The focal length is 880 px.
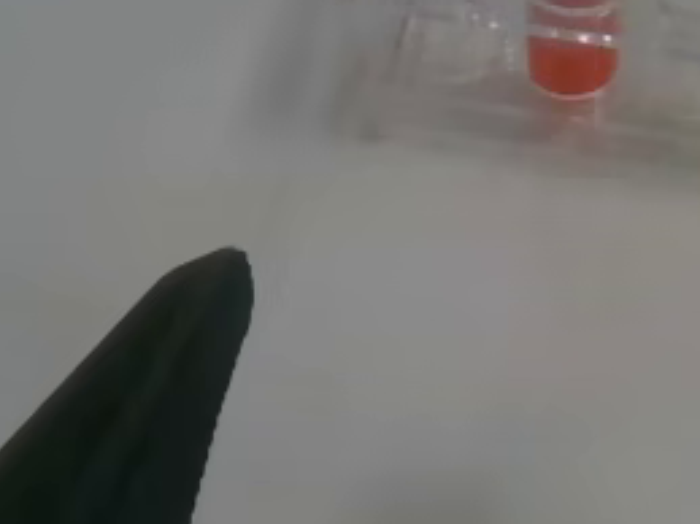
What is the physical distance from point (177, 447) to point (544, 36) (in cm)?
20.1

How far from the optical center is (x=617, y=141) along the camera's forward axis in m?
0.29

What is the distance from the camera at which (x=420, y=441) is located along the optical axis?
0.26 metres

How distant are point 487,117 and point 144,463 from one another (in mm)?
230

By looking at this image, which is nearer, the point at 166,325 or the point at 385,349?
the point at 166,325

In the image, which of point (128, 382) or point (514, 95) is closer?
point (128, 382)

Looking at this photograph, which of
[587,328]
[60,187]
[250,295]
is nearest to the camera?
[250,295]

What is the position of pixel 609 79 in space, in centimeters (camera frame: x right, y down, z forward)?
(8.2, -5.8, 27.3)

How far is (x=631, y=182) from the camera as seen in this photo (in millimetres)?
280

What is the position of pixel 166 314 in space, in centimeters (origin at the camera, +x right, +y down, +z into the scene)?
(-2.0, 0.6, 10.5)

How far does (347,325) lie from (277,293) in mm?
26

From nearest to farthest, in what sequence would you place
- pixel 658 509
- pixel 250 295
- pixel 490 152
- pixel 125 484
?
pixel 125 484 < pixel 250 295 < pixel 658 509 < pixel 490 152

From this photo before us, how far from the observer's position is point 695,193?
10.79 inches

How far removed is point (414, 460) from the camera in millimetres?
256

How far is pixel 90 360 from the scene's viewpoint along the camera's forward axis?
0.323ft

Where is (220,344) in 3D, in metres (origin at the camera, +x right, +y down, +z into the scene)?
(-0.015, 0.010, 0.112)

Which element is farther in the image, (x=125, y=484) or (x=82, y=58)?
(x=82, y=58)

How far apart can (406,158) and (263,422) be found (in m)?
0.10

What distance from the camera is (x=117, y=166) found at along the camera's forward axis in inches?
12.55

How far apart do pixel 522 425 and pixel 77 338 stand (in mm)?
144

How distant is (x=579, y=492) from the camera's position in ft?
0.80

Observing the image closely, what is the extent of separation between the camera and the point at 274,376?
0.906ft

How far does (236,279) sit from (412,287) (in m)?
0.17
